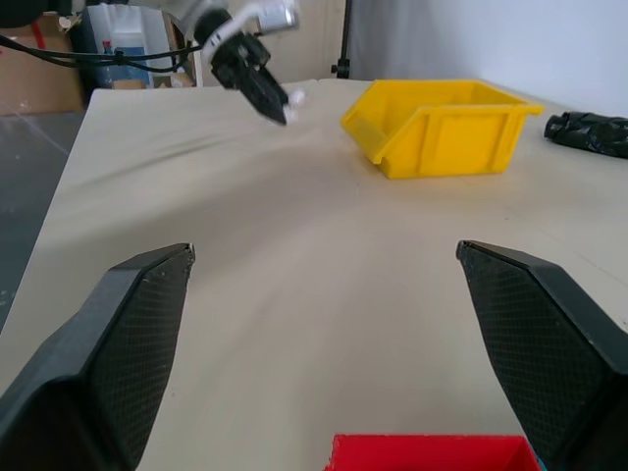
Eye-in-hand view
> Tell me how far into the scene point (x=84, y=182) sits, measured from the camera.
0.384 m
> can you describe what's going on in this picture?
two dark gripper fingers frame a mostly empty, pale tabletop, with part of something bright red at the bottom edge. a yellow bin sits toward the back, with a dark, shiny bundle to its right. at the upper left there's a blurry robot arm with cables, and some boxes are in the background.
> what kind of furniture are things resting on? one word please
table
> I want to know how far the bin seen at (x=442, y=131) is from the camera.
0.377 m
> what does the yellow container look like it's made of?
it looks like it's made of plastic.
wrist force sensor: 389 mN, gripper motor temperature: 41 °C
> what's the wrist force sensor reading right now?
the wrist force sensor reads 389 mN.
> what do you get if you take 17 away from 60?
60 minus 17 is 43.
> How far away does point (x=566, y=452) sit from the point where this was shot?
0.062 m
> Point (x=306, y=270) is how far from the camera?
0.278 m
